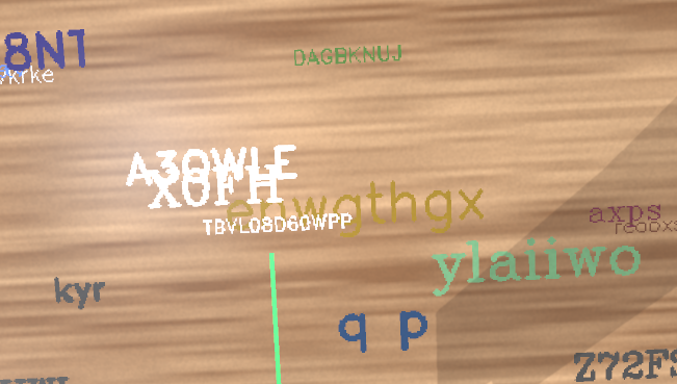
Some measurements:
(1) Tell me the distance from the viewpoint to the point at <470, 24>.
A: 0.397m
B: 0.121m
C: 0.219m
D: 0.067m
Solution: B: 0.121m
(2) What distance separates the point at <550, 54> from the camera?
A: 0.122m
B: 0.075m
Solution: A: 0.122m
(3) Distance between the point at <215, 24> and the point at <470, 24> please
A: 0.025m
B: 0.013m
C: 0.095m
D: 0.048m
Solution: D: 0.048m
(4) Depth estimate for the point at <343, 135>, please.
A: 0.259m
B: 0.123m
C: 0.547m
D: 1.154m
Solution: B: 0.123m
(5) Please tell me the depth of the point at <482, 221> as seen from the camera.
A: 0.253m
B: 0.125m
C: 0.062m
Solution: B: 0.125m
